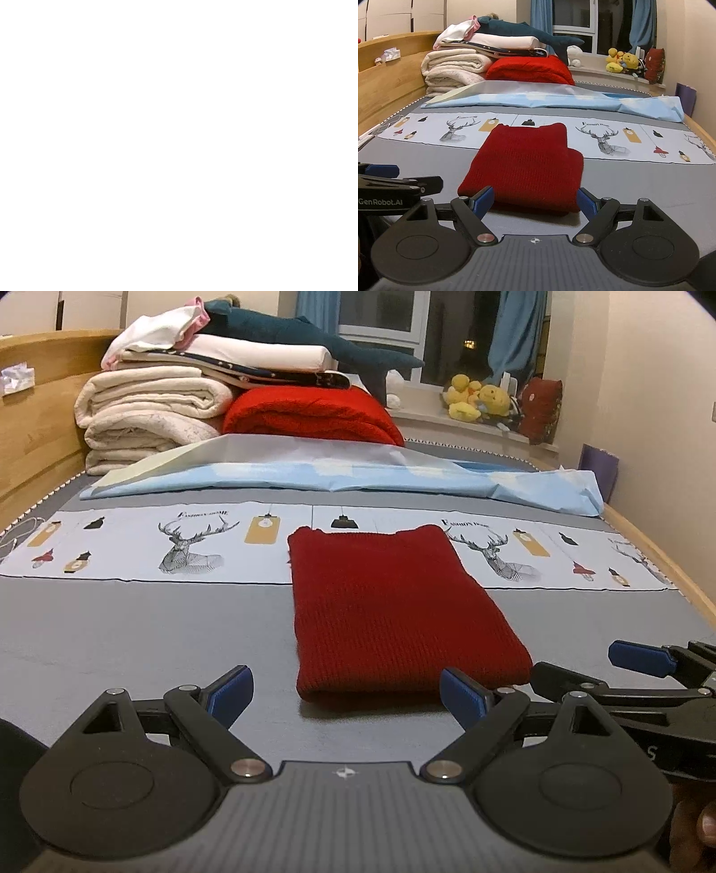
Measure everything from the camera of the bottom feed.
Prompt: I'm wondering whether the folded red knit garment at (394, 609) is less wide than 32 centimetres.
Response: yes

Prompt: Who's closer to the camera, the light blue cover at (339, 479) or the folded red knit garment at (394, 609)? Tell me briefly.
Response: The folded red knit garment is closer.

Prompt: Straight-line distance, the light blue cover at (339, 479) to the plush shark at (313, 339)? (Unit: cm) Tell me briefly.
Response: approx 58.6 centimetres

